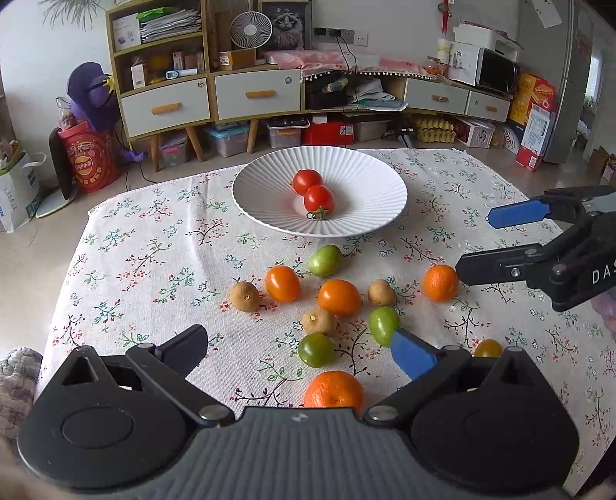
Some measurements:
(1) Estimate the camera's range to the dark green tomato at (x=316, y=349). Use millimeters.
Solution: 204
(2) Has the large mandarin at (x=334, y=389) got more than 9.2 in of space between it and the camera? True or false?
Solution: False.
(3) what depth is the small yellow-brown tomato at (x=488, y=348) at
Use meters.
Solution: 0.194
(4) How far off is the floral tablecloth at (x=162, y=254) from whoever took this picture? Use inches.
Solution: 11.8
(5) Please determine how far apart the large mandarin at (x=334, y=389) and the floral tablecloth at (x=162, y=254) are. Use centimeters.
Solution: 24.0
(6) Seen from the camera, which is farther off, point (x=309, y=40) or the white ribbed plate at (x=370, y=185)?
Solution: point (x=309, y=40)
